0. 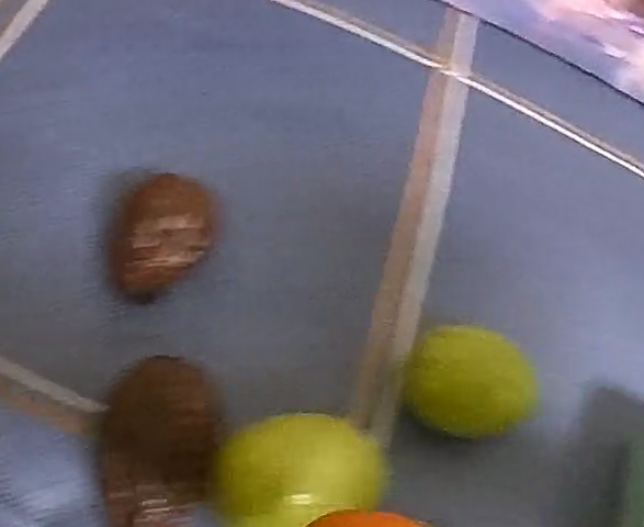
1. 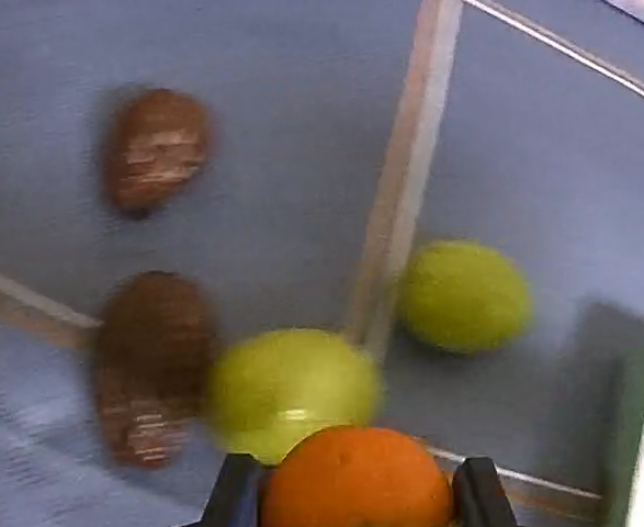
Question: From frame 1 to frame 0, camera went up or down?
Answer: Up

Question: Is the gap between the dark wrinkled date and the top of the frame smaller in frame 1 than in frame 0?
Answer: Yes

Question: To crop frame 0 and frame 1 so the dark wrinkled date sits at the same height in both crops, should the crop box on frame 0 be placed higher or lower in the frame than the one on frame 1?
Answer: Lower

